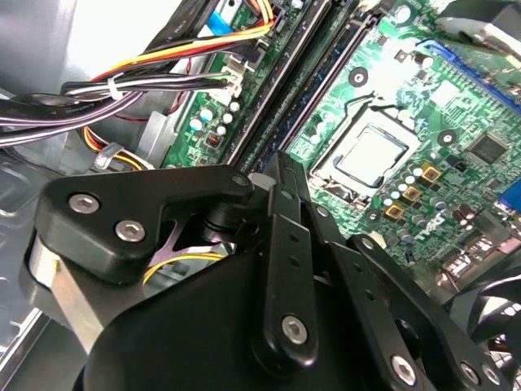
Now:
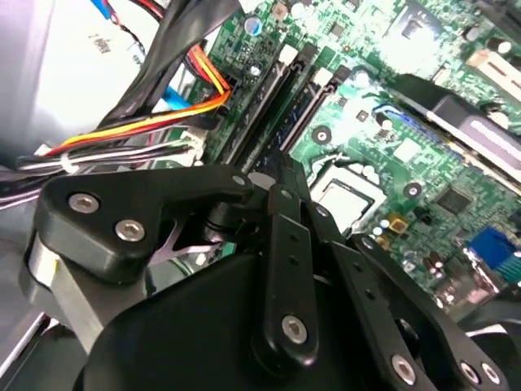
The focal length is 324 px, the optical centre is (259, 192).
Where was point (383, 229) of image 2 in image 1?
[416, 178]
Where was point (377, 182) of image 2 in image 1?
[412, 128]
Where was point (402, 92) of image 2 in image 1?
[451, 15]
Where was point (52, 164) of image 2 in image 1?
[100, 87]
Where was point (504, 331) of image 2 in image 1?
out of view
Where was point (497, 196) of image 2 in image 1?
out of view
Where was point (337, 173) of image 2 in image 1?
[372, 117]
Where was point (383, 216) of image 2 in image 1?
[416, 165]
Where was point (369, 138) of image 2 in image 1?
[407, 81]
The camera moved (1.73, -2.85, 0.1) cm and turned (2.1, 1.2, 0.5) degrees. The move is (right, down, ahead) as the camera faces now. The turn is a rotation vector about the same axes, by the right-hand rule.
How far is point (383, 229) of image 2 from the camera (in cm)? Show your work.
Same point in image 1: (416, 178)
Lens distortion: small
Corrected for the turn = (416, 178) rotated by (-2.1, -1.2, -0.5) degrees = (407, 189)
Parallax in y = 189 - 229 = -40 px
Pixels from centre = 189 - 192 = -3 px
Depth = (focal length * move down - pixels from centre * move ahead) / parallax = (324 * (-2.85) - (-3) * 0.1) / (-40) = (-923.4 - (-0.3)) / (-40) = -923.1 / (-40) = 23.1 cm
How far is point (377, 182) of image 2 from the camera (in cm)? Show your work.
Same point in image 1: (412, 128)
Lens distortion: small
Corrected for the turn = (412, 128) rotated by (-2.1, -1.2, -0.5) degrees = (402, 140)
Parallax in y = 140 - 182 = -42 px
Pixels from centre = 140 - 192 = -52 px
Depth = (focal length * move down - pixels from centre * move ahead) / parallax = (324 * (-2.85) - (-52) * 0.1) / (-42) = (-923.4 - (-5.2)) / (-42) = -918.2 / (-42) = 21.9 cm
